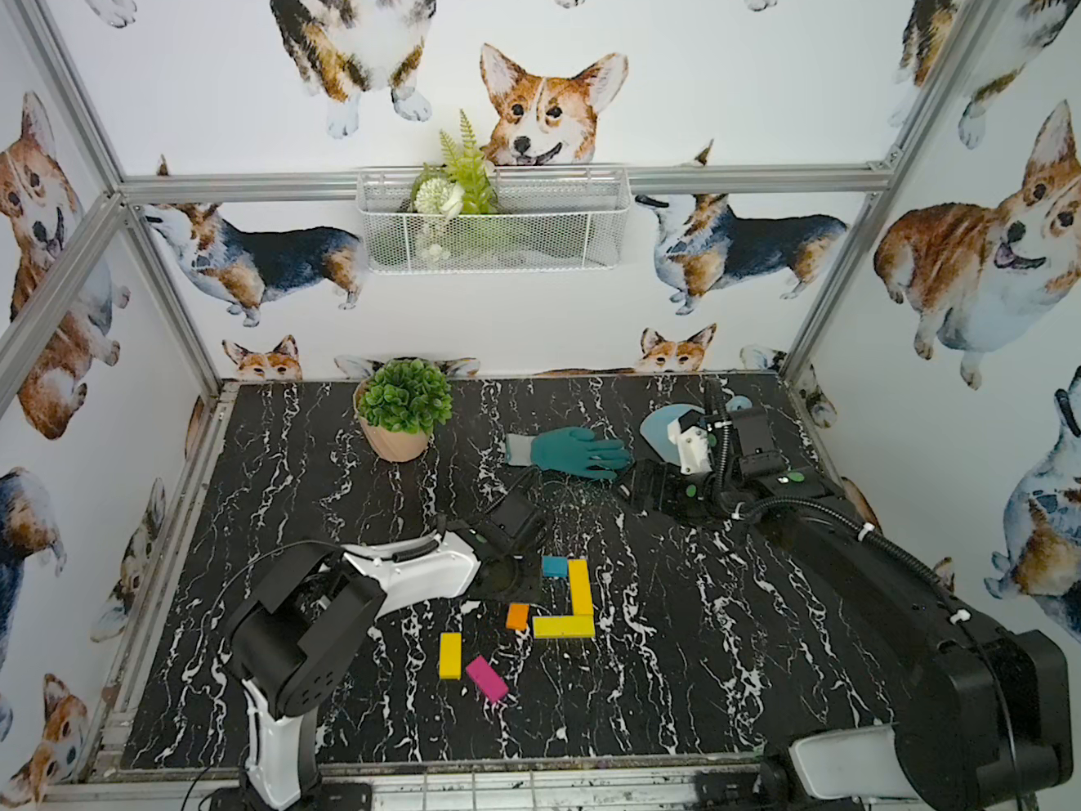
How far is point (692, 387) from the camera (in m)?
1.229
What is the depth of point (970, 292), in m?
0.844
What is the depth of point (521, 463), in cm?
110.8
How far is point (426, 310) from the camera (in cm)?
116.3
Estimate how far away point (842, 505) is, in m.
0.579
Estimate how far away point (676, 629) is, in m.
0.903
